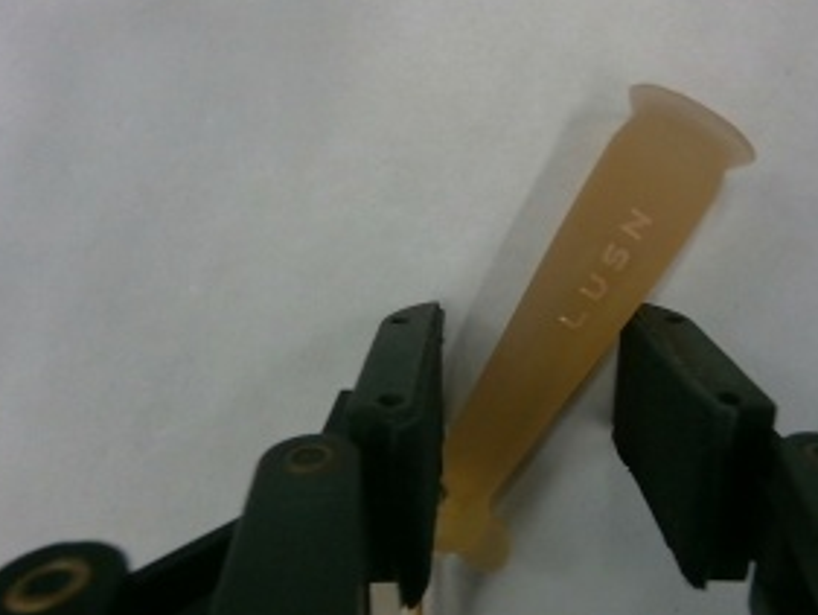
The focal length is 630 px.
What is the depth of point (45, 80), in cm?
10.6
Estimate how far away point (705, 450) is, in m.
0.070
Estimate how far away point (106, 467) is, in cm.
11.4
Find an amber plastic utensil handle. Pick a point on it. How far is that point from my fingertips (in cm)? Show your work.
Where the fingertips would meet: pixel (533, 351), depth ~ 11.4 cm
Amber plastic utensil handle: pixel (650, 190), depth ~ 10.1 cm
Forward = object depth - fingertip depth = 10.1 - 11.4 = -1.3 cm
Right of the fingertips ~ 1.8 cm
Down from the fingertips ~ -2.6 cm
Distance = sqrt(forward**2 + right**2 + down**2) = sqrt((-1.3)**2 + 1.8**2 + (-2.6)**2) = 3.4 cm
